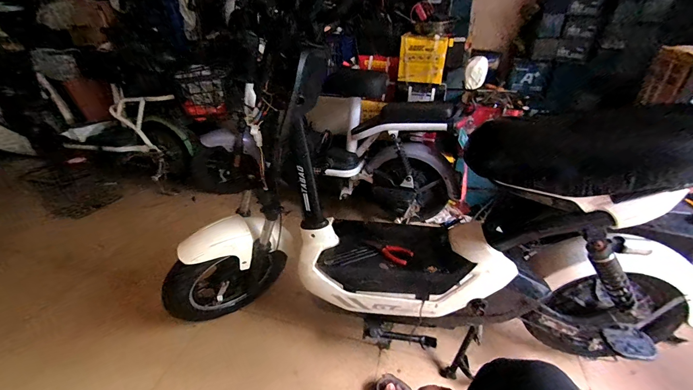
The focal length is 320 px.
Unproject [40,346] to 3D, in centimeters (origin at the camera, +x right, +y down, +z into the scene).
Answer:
(-100.6, 49.7, 103.5)

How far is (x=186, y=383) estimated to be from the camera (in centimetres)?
93.5

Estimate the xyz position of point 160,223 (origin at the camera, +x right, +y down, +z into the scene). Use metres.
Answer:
(-0.971, 0.146, 1.648)

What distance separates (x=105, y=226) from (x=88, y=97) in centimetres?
75.0

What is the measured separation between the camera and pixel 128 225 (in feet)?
5.385

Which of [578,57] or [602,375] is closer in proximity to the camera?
[602,375]

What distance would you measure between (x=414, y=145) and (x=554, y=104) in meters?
0.894

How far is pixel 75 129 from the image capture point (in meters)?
1.833

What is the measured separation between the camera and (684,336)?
1071 millimetres

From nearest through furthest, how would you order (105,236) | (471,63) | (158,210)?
(471,63), (105,236), (158,210)

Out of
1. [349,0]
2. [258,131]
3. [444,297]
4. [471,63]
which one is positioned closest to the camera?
[258,131]

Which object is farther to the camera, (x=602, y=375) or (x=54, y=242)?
(x=54, y=242)

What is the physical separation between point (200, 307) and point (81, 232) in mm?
1087

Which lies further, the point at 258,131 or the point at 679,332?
the point at 679,332

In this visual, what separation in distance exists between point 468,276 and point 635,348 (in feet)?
1.438

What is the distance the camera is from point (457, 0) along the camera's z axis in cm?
143.1

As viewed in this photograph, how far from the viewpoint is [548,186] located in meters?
0.663

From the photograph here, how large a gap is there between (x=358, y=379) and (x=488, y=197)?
1081mm

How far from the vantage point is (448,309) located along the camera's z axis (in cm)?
80.0

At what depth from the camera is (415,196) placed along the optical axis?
1.422m

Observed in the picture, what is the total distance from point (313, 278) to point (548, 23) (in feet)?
5.518

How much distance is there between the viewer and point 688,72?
36.85 inches

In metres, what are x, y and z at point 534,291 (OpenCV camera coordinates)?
(0.495, 0.253, 0.831)
